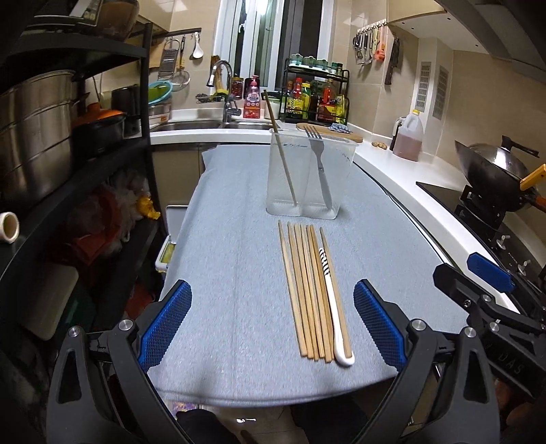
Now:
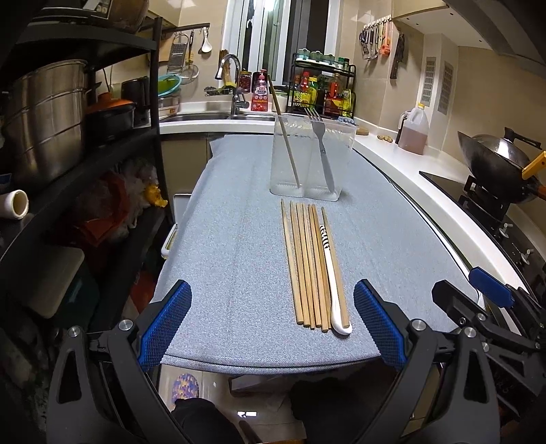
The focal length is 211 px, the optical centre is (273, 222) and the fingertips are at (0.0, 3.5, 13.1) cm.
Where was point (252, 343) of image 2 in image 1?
[258, 379]
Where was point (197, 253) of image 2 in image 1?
[196, 285]
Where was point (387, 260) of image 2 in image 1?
[386, 281]
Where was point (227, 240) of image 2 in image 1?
[225, 270]
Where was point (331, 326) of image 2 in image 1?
[334, 357]
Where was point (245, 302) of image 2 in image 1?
[249, 337]
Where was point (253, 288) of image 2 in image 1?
[255, 322]
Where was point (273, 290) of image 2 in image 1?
[276, 323]
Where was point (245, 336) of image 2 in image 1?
[250, 372]
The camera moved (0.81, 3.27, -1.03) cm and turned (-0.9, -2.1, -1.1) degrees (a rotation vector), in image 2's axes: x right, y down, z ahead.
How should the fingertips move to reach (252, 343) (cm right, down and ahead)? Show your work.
Same point in image 1: (258, 379)
Lens distortion: too large to triangulate
Estimated depth ≈ 17.0 cm
Right of the camera ≈ -2.0 cm
Down from the camera ≈ 11.2 cm
From the fingertips = (right, down, depth) - fingertips = (-2.0, 11.2, 17.0) - (0.0, 3.5, 13.1) = (-2.0, 7.7, 3.9) cm
Between the fingers? no
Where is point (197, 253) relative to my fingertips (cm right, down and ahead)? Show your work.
Same point in image 1: (196, 285)
Lens distortion: too large to triangulate
Estimated depth ≈ 25.8 cm
Right of the camera ≈ -9.8 cm
Down from the camera ≈ 4.1 cm
From the fingertips = (right, down, depth) - fingertips = (-9.8, 4.1, 25.8) - (0.0, 3.5, 13.1) = (-9.8, 0.6, 12.7) cm
Between the fingers? no
